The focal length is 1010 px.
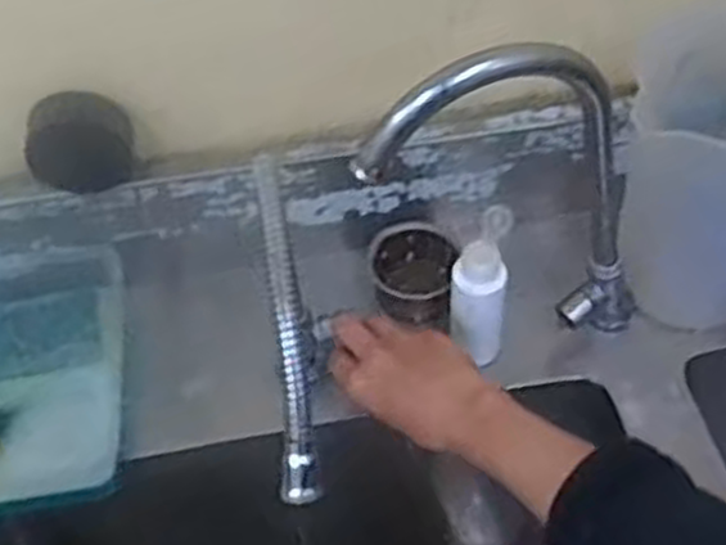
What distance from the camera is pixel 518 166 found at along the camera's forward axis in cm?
81.1

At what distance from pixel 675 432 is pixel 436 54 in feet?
1.067

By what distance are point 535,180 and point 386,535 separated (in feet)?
1.343

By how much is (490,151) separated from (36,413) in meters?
0.384

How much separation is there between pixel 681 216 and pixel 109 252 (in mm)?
425

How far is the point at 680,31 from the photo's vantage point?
29.14 inches

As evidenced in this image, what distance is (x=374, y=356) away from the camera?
663 mm

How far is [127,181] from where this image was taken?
74.4cm

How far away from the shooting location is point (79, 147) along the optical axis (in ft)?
2.331

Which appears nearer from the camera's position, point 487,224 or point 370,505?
point 487,224

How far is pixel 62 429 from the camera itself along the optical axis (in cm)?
72.2

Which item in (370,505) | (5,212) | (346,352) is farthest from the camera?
(370,505)

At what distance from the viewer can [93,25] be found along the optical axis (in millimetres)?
721

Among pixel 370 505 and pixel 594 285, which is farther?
pixel 370 505

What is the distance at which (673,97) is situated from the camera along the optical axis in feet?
2.529

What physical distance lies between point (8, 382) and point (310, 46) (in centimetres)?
32.5

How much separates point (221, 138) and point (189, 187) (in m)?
0.045

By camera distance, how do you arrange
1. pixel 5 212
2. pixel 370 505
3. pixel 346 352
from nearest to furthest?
pixel 346 352, pixel 5 212, pixel 370 505

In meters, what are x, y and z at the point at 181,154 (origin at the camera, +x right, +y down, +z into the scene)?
(-0.135, -0.088, 0.775)

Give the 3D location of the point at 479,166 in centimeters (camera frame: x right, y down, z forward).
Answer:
(9.2, -8.3, 79.0)

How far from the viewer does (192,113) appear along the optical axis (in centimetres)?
76.1

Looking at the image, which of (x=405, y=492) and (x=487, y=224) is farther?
(x=405, y=492)

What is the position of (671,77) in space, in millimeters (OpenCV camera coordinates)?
(237, -150, 766)
